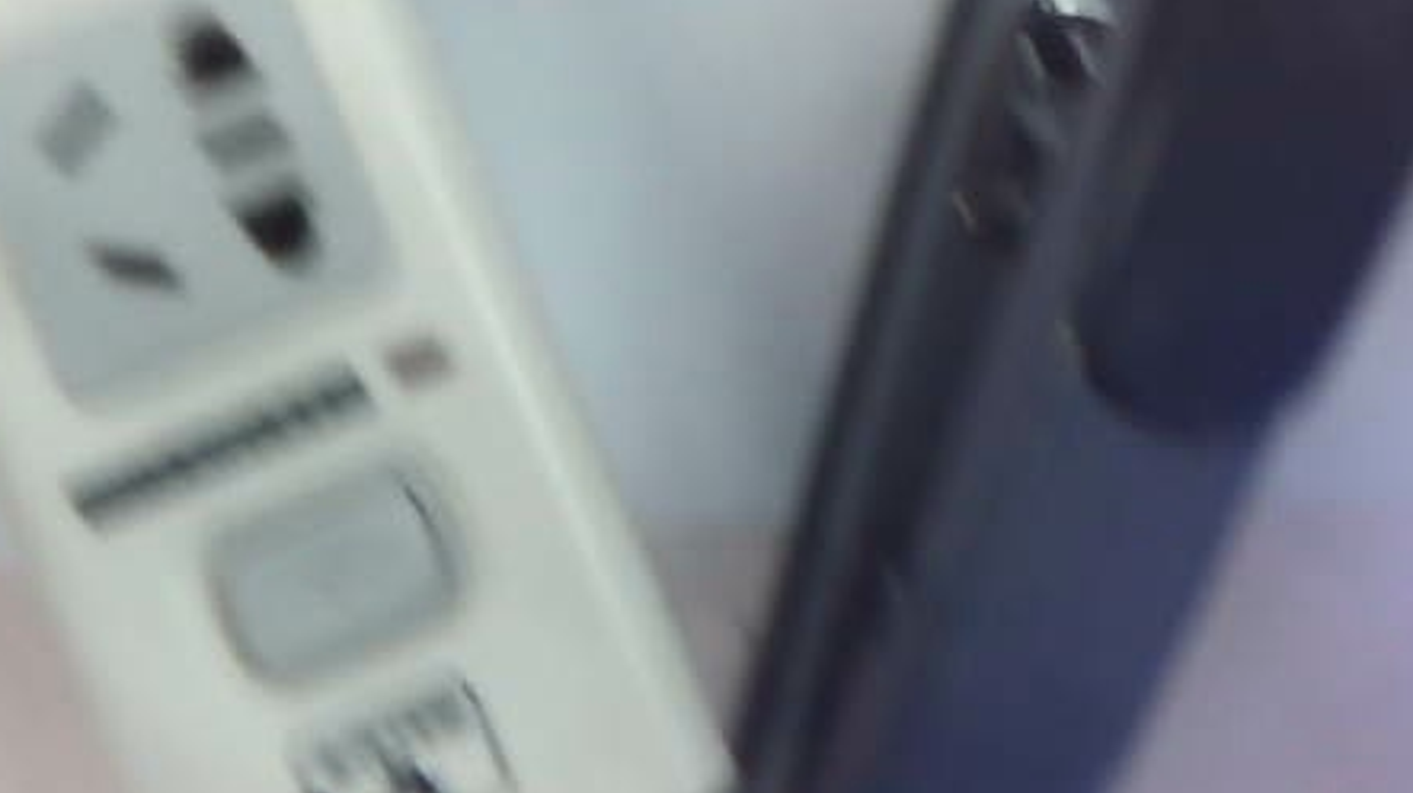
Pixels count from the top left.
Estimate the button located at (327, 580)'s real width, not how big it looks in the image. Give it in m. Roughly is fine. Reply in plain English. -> The true width of the button located at (327, 580) is 0.02 m.
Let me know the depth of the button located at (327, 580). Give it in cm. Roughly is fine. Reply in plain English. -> In camera coordinates, the button located at (327, 580) has a depth of 14 cm.
